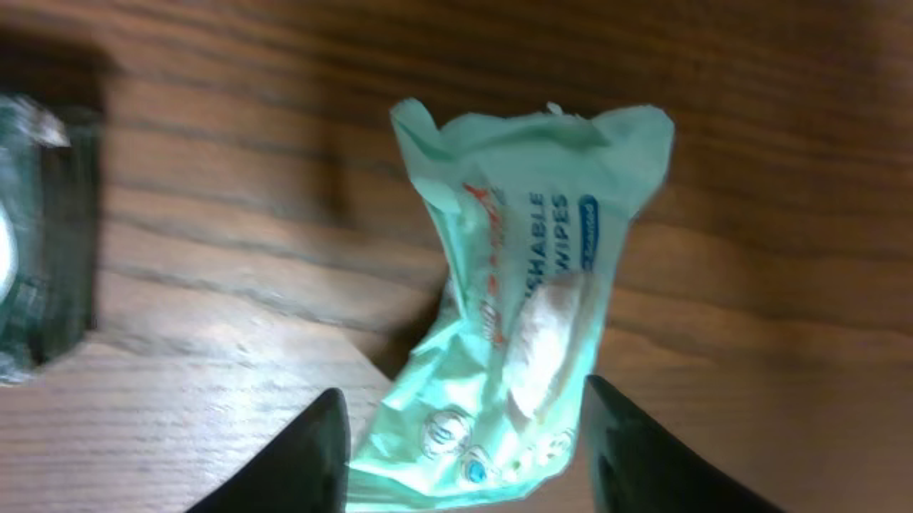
[request] From the camera's view, to catch the small dark green packet at (49, 137) before it topples sideways into the green Kleenex packet at (537, 183), put the support on its right or left side?
[reply] Right
[request] If the frame were rotated by one half-turn, where would the small dark green packet at (49, 137) sit relative to the green Kleenex packet at (537, 183), left or right?
[reply] Right
